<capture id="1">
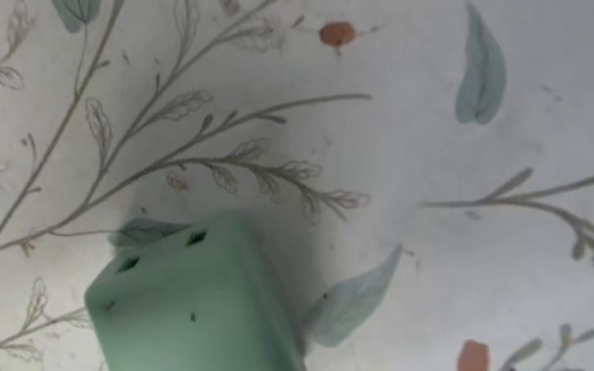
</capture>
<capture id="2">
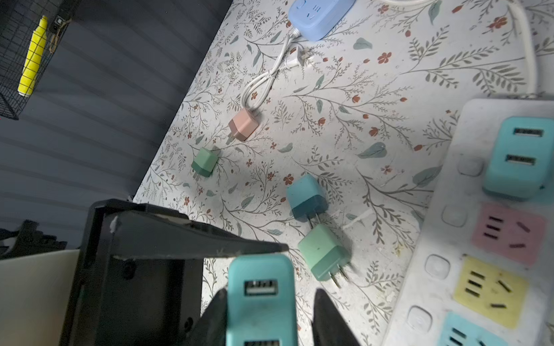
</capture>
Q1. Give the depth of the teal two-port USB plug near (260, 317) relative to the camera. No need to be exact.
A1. 0.08m

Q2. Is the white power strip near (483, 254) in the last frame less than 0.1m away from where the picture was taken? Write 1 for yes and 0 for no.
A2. 0

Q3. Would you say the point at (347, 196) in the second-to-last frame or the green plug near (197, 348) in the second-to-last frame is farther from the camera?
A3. the point at (347, 196) in the second-to-last frame

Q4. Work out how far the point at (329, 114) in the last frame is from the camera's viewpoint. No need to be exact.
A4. 0.33m

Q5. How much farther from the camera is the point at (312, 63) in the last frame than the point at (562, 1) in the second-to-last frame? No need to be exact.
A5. 0.26m

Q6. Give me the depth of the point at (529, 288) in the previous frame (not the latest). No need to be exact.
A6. 0.14m

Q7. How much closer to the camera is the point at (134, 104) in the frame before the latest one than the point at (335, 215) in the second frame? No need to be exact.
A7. 0.16m

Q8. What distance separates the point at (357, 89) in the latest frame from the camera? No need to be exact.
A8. 0.31m

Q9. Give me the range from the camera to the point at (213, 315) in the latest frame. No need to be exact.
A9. 0.07m

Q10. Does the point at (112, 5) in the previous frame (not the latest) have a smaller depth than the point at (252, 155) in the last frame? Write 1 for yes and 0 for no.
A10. 1

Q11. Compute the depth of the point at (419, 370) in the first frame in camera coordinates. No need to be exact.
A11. 0.14m

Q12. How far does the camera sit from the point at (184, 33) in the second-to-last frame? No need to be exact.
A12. 0.12m

